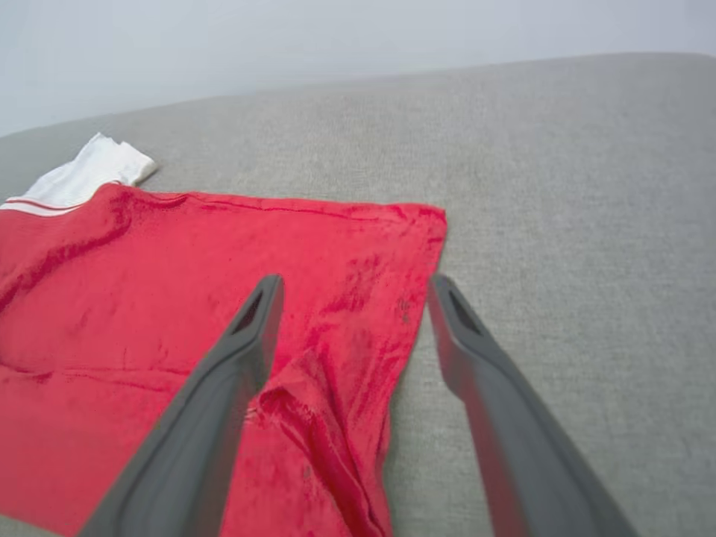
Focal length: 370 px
[request] Which one is farther, camera-wise: the point at <68, 31> or the point at <389, 472>?
1. the point at <389, 472> 2. the point at <68, 31>
[reply] 2.
[request] How much distance separates the camera from the point at <523, 440>?
1. 3 centimetres 2. 11 centimetres 3. 6 centimetres 4. 21 centimetres
[reply] 3.
[request] Answer this for the image: the point at <546, 42> closer to the camera than the point at <142, 100>?
1. Yes 2. No
[reply] 1.
[request] the point at <13, 237> further from lens than the point at <323, 359>
1. No 2. Yes
[reply] 2.
[request] how far between the point at <546, 42> and the point at <323, 359>
1. 32 centimetres 2. 57 centimetres
[reply] 2.
